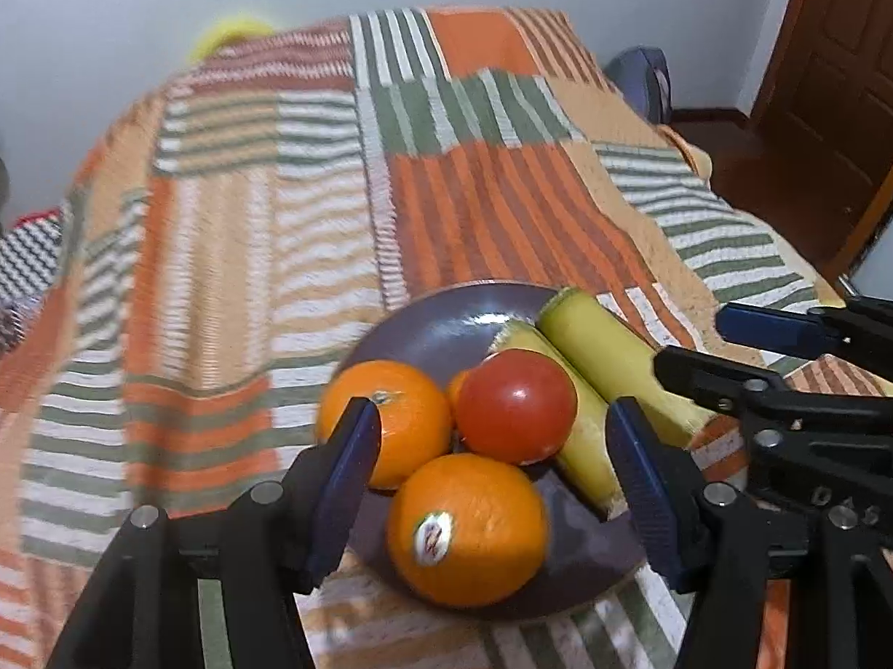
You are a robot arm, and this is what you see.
From the image, the width of the red tomato at (516,411) is estimated at 0.05m.
From where the picture was taken, the small orange at (467,529) is about 0.15m away.
